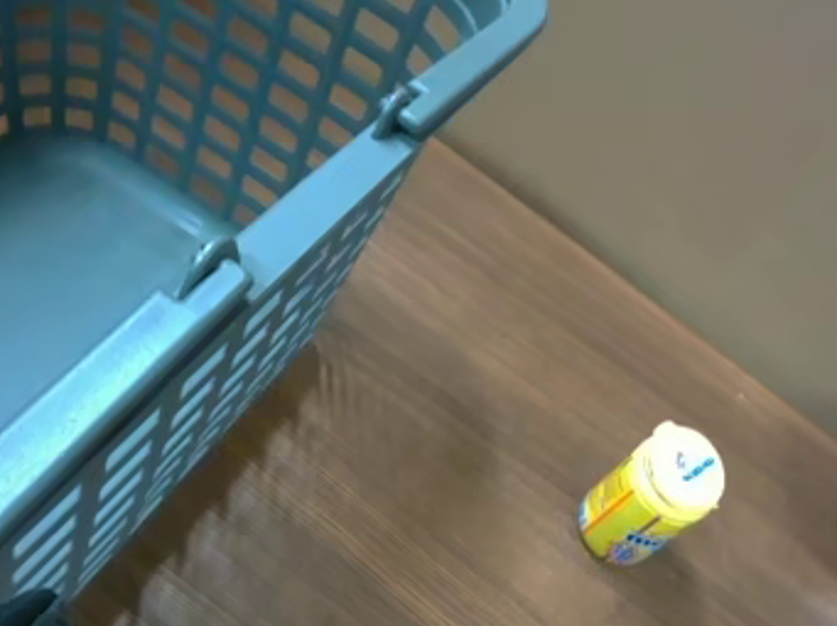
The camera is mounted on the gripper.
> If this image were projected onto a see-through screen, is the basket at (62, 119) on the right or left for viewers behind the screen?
Right
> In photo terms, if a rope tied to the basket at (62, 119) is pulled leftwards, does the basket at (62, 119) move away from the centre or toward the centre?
Away from the centre
